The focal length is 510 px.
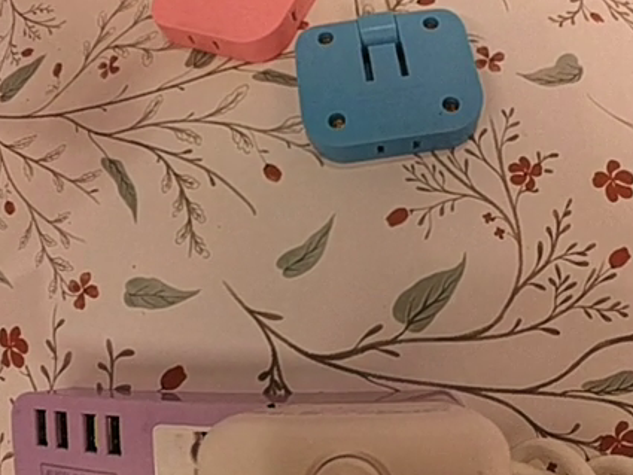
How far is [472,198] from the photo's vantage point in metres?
0.175

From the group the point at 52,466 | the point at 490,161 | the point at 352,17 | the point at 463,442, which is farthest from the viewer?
the point at 352,17

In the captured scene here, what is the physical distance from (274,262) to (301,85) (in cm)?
6.5

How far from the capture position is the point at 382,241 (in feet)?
0.580

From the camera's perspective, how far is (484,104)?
182mm

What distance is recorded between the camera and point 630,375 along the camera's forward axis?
15.1 cm

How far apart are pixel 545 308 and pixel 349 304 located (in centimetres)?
6.9

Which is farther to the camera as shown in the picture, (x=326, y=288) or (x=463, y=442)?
(x=326, y=288)

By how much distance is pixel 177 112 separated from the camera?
0.667 ft

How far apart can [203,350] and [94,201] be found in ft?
0.263

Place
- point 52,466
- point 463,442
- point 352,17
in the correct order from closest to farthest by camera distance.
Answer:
1. point 463,442
2. point 52,466
3. point 352,17

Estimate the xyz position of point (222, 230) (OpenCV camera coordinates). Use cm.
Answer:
(-3.5, -0.3, 18.8)

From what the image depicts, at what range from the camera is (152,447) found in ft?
0.470

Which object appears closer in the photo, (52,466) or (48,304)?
(52,466)

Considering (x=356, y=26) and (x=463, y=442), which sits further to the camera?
(x=356, y=26)

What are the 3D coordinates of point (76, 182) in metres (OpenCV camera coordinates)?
(-0.104, -0.025, 0.205)

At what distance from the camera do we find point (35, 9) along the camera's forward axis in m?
0.239

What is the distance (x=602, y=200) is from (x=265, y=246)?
125 millimetres

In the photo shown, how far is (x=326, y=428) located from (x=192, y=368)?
111mm

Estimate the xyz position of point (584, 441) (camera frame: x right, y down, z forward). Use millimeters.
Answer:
(92, 70, 149)

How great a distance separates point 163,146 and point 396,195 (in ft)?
0.317

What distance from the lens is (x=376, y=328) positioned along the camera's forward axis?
17.0cm

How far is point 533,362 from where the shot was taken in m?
0.158
